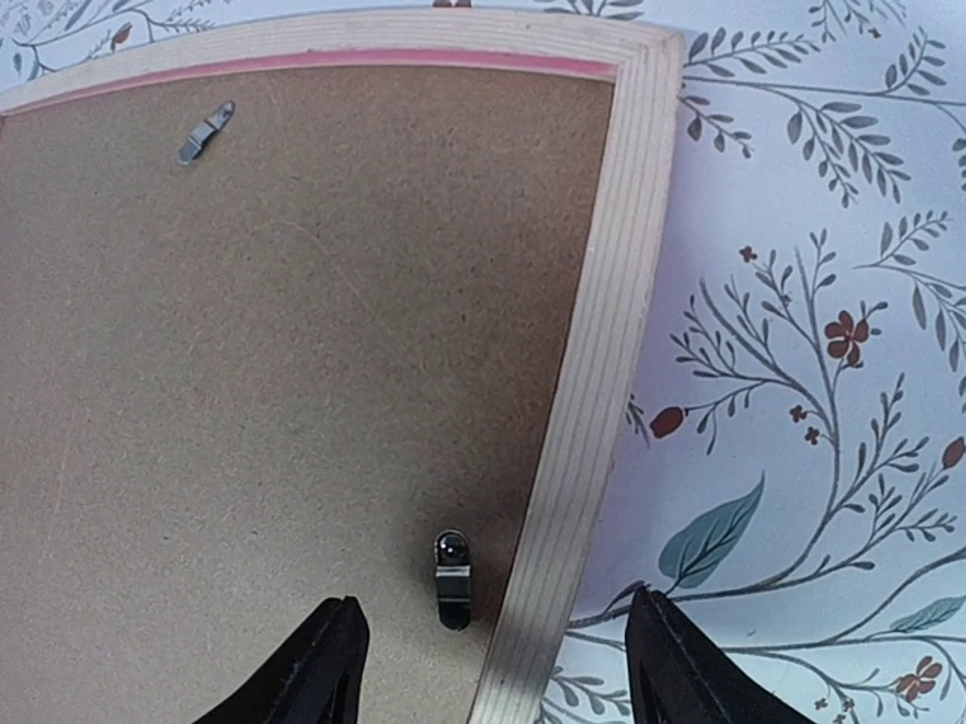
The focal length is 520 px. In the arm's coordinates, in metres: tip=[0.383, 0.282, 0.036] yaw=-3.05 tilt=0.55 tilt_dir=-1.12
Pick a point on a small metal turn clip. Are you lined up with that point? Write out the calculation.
Small metal turn clip: pixel (216, 121)
Going straight down, the gripper lands at: (510, 587)
Offset right in the image ≈ -0.094 m
Offset up in the image ≈ 0.137 m
Image right, in the arm's axes = (cos(yaw), sin(yaw)) = (cos(-3.05), sin(-3.05)) = (-0.996, -0.091)
Image up, in the arm's axes = (-sin(yaw), cos(yaw)) = (0.091, -0.996)
Move = offset right × image right + offset up × image up = -0.094 × (-0.996, -0.091) + 0.137 × (0.091, -0.996) = (0.106, -0.128) m
New position = tip + move = (0.383, 0.282) + (0.106, -0.128) = (0.489, 0.154) m
Distance to move = √(0.106² + (-0.128)²) = 0.166 m
Lined up (within 0.02 m)? 0.166 ≥ 0.02, so no
